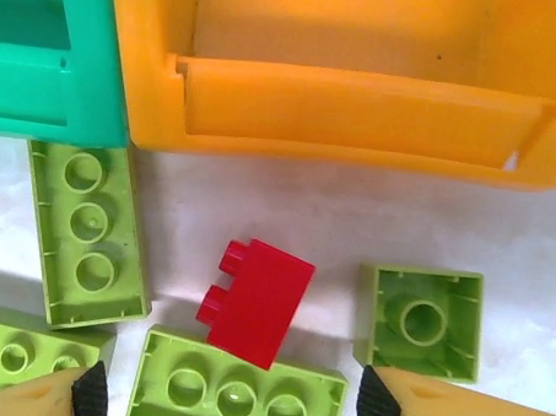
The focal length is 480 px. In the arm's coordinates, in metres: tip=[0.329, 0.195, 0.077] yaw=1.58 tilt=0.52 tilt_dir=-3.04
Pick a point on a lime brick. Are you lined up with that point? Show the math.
Lime brick: at (235, 401)
Where the gripper would land: (238, 348)
Offset right in the picture ≈ -0.002 m
Offset up in the picture ≈ -0.022 m
Picture right, in the arm's axes = (cos(yaw), sin(yaw)) = (cos(1.58), sin(1.58)) = (-0.009, 1.000)
Picture up, in the arm's axes = (-sin(yaw), cos(yaw)) = (-1.000, -0.009)
Move = offset right · picture right + offset up · picture up = -0.002 · (-0.009, 1.000) + (-0.022) · (-1.000, -0.009) = (0.022, -0.002) m
New position = tip + move = (0.329, 0.195) + (0.022, -0.002) = (0.351, 0.193) m
Length of the move = √(0.022² + (-0.002)²) = 0.022 m
Lined up (within 0.02 m)? 0.022 ≥ 0.02, so no
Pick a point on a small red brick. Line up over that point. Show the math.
Small red brick: at (255, 300)
Where the gripper would land: (238, 348)
Offset right in the picture ≈ 0.005 m
Offset up in the picture ≈ 0.014 m
Picture right, in the arm's axes = (cos(yaw), sin(yaw)) = (cos(1.58), sin(1.58)) = (-0.009, 1.000)
Picture up, in the arm's axes = (-sin(yaw), cos(yaw)) = (-1.000, -0.009)
Move = offset right · picture right + offset up · picture up = 0.005 · (-0.009, 1.000) + 0.014 · (-1.000, -0.009) = (-0.014, 0.005) m
New position = tip + move = (0.329, 0.195) + (-0.014, 0.005) = (0.315, 0.200) m
Length of the move = √((-0.014)² + 0.005²) = 0.015 m
Already lined up (within 0.02 m)? 0.015 < 0.02, so yes
